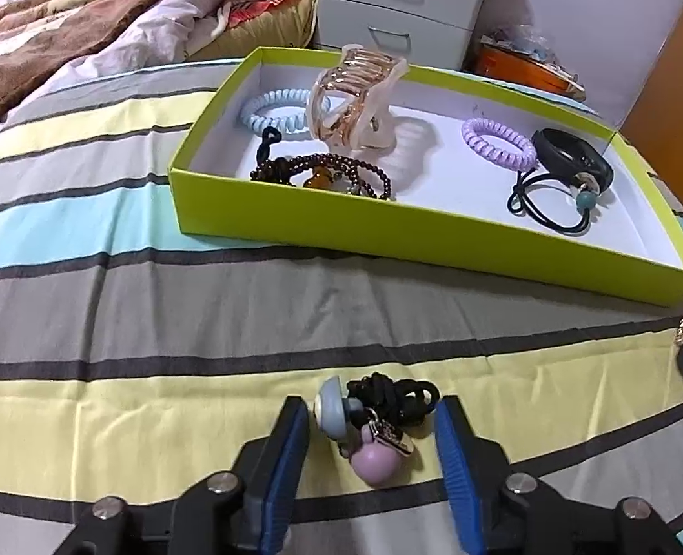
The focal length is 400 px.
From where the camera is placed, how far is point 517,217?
0.653 ft

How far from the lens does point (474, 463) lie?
82 millimetres

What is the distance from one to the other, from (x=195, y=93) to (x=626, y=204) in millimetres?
318

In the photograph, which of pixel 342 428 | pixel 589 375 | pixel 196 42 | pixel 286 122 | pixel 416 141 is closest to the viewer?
pixel 342 428

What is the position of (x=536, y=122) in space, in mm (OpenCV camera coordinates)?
(142, -118, 254)

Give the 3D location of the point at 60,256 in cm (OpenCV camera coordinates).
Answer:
(-13.1, -1.2, 15.1)

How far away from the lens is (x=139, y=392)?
121mm

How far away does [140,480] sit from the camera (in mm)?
102

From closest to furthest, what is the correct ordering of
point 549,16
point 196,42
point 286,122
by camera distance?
point 286,122, point 196,42, point 549,16

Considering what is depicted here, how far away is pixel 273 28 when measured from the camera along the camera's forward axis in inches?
30.22

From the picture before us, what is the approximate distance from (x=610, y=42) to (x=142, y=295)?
1.492 m

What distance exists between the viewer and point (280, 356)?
137mm

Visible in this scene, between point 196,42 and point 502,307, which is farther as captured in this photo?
point 196,42

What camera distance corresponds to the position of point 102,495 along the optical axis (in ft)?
0.317

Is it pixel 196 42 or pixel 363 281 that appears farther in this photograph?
pixel 196 42

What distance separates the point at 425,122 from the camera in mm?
248

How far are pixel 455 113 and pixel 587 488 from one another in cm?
24.6

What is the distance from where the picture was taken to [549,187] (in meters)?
0.226

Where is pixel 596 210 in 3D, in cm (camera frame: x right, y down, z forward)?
(16.7, -4.7, 22.2)

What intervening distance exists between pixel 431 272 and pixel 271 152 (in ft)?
0.350

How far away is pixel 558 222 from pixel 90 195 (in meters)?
0.258

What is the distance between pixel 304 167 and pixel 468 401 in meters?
0.125

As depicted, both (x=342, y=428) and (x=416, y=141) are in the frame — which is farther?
(x=416, y=141)
